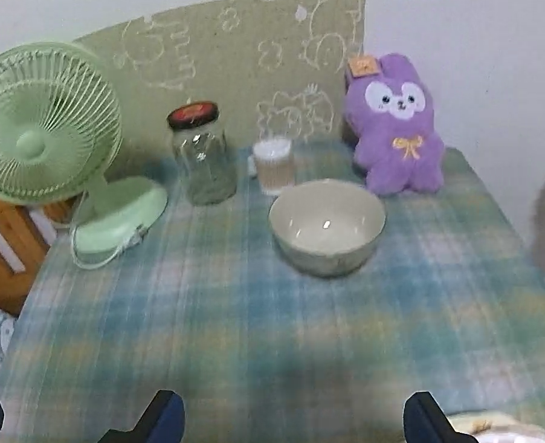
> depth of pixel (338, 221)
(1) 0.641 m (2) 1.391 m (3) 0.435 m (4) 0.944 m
(3)
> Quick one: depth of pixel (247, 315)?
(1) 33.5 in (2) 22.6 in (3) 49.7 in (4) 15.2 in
(4)
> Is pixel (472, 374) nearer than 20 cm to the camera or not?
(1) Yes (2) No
(2)
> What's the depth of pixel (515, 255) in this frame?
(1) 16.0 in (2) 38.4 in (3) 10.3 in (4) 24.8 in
(1)
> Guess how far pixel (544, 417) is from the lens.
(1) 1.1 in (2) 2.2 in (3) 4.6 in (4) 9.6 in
(4)
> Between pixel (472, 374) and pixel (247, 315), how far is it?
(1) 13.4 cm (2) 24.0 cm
(2)
